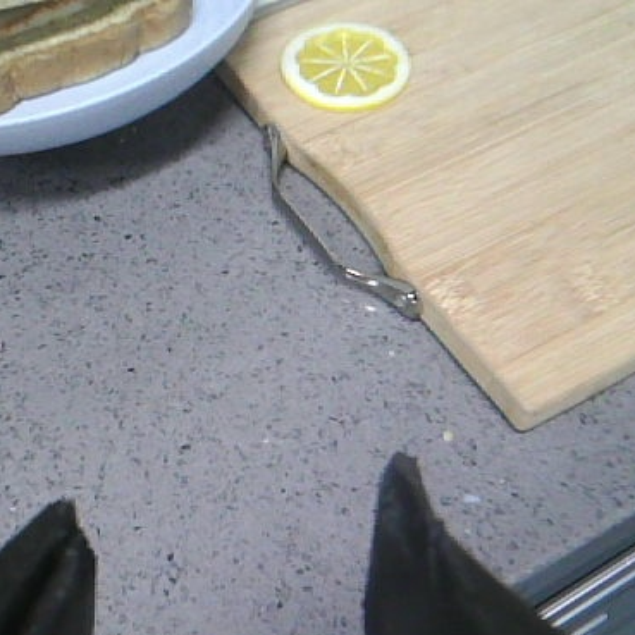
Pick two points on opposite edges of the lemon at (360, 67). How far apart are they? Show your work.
Physical size ≈ 5.8 cm
Endpoints: (281, 67), (410, 67)
Size in the image = 410 - 281 = 129 px
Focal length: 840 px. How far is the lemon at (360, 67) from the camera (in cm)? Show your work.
Distance = focal length * physical size / size in the image = 840 * 5.8 / 129 = 37.8 cm
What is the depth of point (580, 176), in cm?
34.4
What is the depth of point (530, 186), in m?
0.343
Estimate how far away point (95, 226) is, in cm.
36.5
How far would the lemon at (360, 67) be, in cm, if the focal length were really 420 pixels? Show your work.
Distance = focal length * physical size / size in the image = 420 * 5.8 / 129 = 18.9 cm
